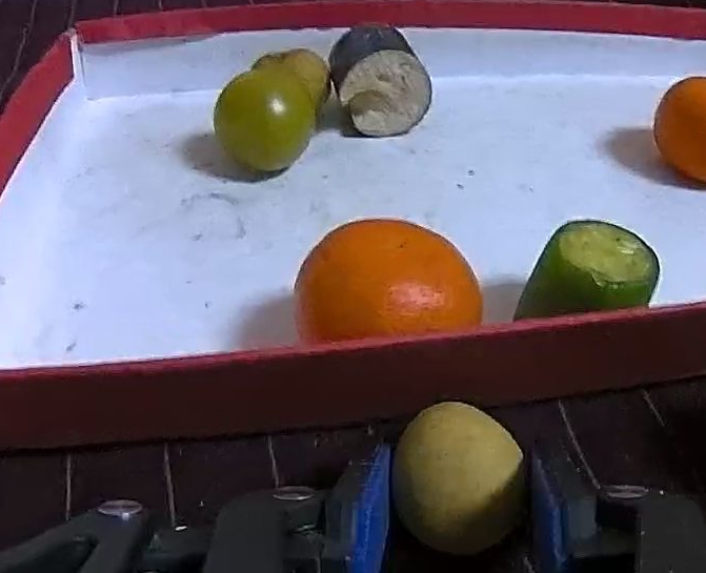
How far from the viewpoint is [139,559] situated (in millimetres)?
93

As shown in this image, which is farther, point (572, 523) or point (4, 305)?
point (4, 305)

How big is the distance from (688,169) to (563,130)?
0.053 metres

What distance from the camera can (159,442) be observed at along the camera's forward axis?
0.175m

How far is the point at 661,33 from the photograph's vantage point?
318 mm

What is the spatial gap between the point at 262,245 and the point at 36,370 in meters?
0.095

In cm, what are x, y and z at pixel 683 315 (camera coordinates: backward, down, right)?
(-16.1, 0.7, 7.2)

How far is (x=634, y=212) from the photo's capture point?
24.2cm

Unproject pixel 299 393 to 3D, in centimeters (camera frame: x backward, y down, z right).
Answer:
(-16.4, 2.2, -1.1)

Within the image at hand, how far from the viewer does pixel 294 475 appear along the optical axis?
169 mm

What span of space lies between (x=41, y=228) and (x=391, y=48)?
0.429ft

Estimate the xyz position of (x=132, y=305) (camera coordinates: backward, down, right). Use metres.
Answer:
(-0.210, 0.005, -0.060)

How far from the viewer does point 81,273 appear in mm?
220

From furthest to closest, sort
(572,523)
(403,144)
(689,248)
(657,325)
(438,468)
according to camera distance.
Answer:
(403,144)
(689,248)
(657,325)
(438,468)
(572,523)

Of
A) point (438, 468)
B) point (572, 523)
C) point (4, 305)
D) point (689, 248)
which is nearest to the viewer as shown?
point (572, 523)

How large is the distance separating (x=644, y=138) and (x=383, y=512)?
8.17 inches

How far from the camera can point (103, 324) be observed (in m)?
0.204

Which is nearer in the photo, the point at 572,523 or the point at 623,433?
the point at 572,523

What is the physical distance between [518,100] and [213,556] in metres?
0.253

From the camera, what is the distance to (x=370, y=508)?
0.118m

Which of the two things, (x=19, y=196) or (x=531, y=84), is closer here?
(x=19, y=196)

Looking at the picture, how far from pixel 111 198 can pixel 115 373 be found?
11.4cm

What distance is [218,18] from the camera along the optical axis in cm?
29.5
